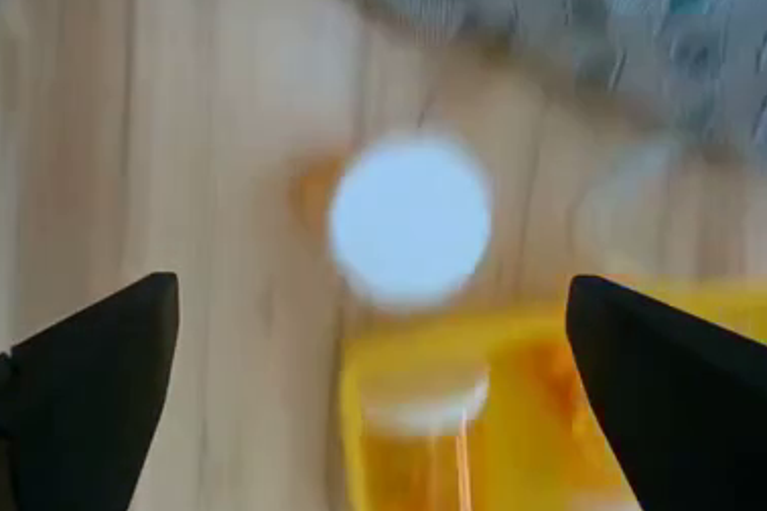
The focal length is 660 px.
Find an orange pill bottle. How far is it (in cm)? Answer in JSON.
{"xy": [412, 217], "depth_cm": 17.3}
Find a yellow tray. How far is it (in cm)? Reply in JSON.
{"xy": [554, 426], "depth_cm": 24.9}
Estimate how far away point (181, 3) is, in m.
0.219
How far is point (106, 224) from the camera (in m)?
0.221
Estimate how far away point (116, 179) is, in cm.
22.0
